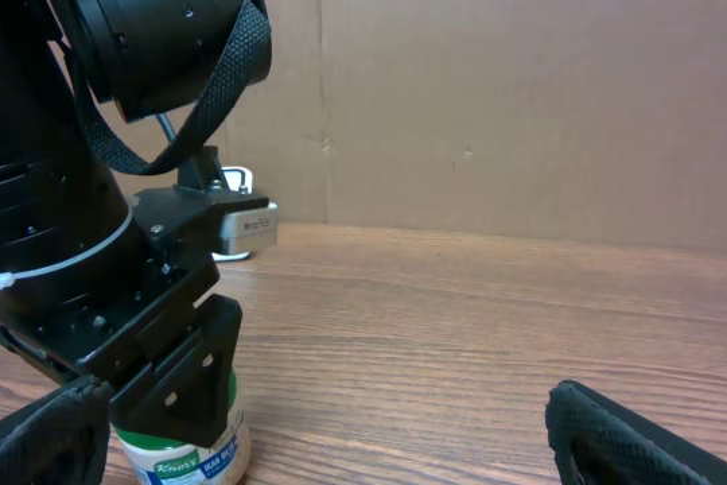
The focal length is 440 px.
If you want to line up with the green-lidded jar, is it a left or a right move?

left

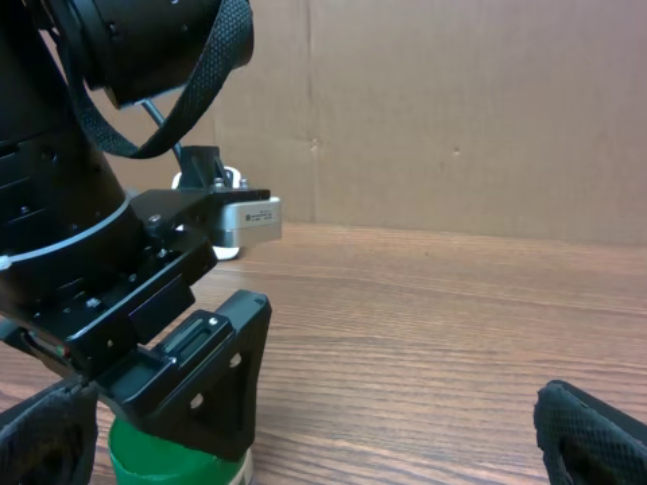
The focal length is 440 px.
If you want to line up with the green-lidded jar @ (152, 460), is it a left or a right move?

left

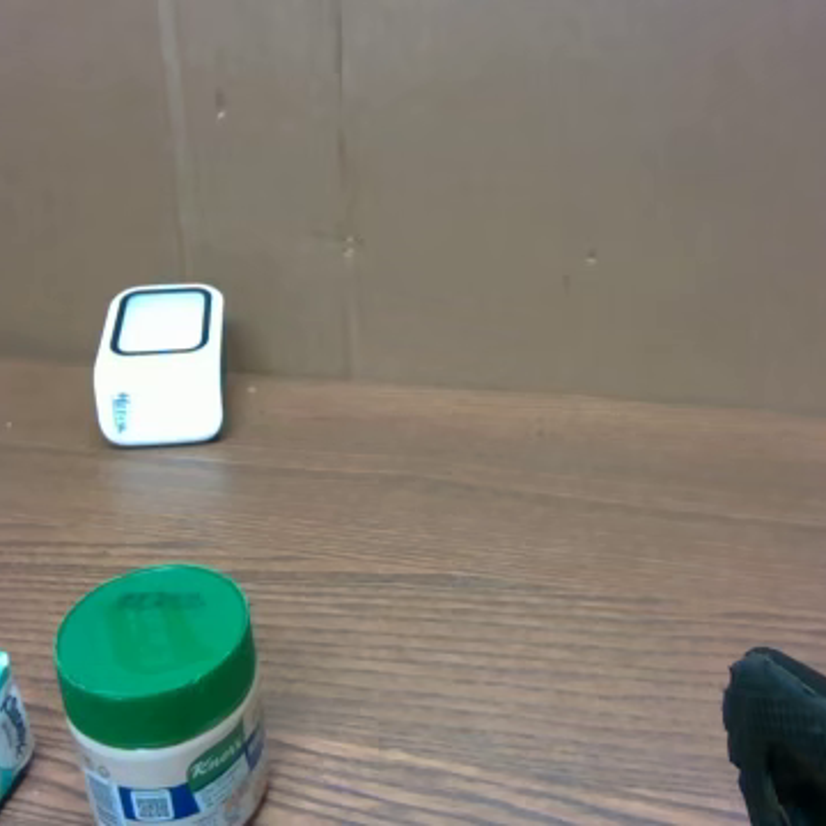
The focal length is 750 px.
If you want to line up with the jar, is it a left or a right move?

left

